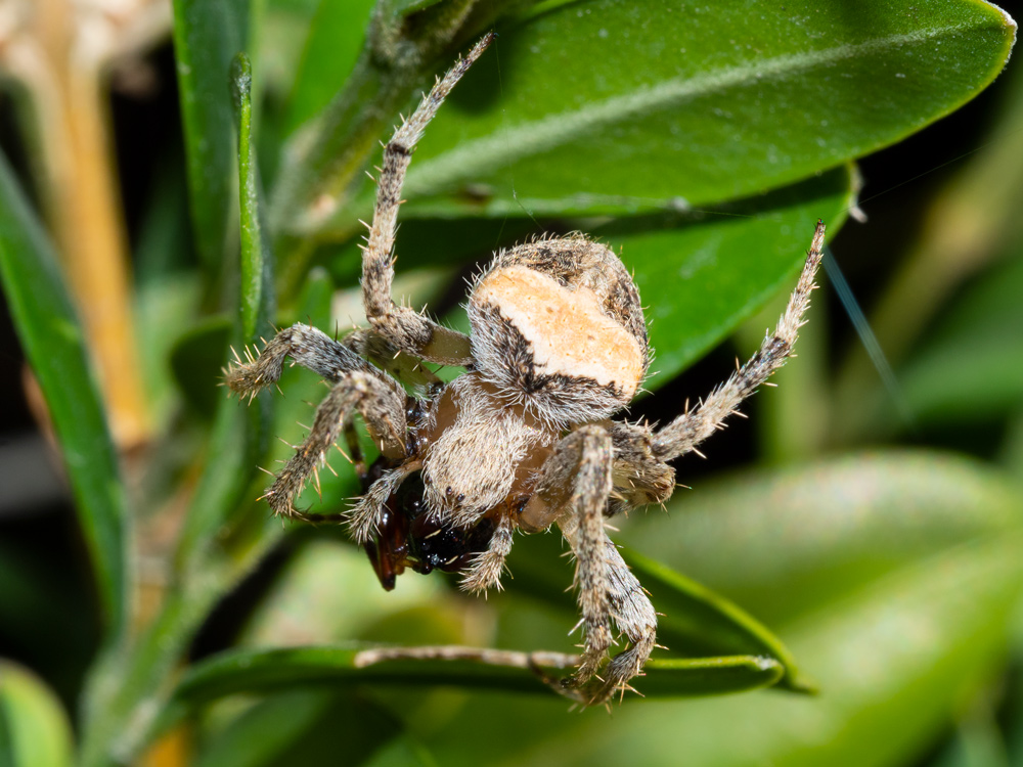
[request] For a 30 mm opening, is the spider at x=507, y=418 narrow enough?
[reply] yes
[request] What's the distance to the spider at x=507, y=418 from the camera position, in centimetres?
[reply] 3.8 cm
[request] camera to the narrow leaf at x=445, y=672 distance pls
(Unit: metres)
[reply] 0.034 m
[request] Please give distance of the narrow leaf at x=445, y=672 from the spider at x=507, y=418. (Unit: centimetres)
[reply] 0.8 cm
